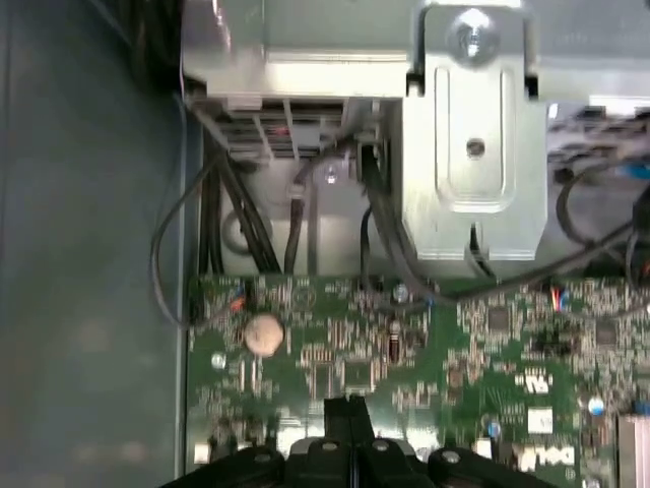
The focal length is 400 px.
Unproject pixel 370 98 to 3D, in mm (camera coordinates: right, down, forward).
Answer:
(16, -50, 135)

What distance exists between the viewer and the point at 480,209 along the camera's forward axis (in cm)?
13.0

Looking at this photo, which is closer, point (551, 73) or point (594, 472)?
point (551, 73)

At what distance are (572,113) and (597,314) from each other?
0.121 metres

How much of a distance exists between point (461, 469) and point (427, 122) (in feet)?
0.330

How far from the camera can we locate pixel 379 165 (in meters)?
0.152

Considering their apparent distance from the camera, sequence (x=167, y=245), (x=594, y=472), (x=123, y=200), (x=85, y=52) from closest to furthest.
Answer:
(x=85, y=52) < (x=123, y=200) < (x=167, y=245) < (x=594, y=472)

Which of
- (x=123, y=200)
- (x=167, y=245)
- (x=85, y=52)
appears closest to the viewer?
(x=85, y=52)

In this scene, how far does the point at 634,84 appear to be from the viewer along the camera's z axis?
13.5 cm

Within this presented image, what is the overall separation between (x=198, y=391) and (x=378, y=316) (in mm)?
101

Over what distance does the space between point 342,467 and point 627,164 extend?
207mm

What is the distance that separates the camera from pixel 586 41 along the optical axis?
0.133 metres

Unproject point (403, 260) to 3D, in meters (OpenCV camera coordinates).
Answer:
(0.029, 0.005, 0.145)

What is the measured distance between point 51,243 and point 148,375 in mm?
85

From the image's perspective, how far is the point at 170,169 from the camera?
0.618ft

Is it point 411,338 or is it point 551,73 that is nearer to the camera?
point 551,73

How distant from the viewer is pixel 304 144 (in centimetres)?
19.2

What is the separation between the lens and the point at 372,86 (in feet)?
0.437

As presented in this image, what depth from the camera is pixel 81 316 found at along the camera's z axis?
0.116m

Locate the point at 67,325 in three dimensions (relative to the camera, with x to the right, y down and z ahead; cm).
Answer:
(-7.0, 2.1, 10.9)

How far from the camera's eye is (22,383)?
92mm

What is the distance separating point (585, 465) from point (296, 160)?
22.2cm
